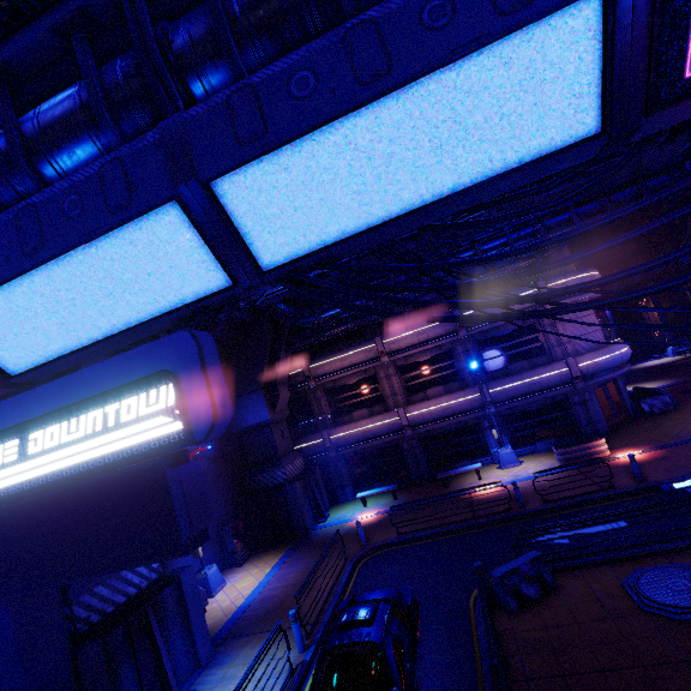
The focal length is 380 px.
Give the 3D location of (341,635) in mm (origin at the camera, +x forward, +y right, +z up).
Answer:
(8260, -95, -6275)

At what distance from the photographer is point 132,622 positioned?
31.8 ft

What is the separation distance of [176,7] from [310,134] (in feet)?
10.8

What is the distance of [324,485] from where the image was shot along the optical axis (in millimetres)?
25496

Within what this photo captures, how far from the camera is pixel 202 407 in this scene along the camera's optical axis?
2918 mm

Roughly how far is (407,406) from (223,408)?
21695 millimetres

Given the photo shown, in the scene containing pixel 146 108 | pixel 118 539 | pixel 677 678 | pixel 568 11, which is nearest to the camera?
pixel 118 539

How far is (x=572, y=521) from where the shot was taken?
10.7 m

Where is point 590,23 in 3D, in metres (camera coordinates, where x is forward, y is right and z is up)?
(3.95, 2.48, 3.26)

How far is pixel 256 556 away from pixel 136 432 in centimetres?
1955

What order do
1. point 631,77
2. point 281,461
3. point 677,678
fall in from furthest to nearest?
point 281,461 > point 677,678 > point 631,77

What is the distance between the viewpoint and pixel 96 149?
552cm

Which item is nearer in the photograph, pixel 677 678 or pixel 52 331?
pixel 52 331

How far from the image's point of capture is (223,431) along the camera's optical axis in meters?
3.10

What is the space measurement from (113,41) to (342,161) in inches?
166

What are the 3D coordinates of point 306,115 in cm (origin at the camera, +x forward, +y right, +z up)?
(436, -44, 260)

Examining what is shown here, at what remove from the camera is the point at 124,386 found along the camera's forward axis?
3130 millimetres

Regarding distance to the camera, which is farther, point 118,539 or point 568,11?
point 568,11

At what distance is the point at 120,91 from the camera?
17.1 ft

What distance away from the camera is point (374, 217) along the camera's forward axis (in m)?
5.12

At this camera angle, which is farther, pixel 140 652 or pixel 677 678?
pixel 140 652

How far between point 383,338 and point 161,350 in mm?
21210

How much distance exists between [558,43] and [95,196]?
225 inches
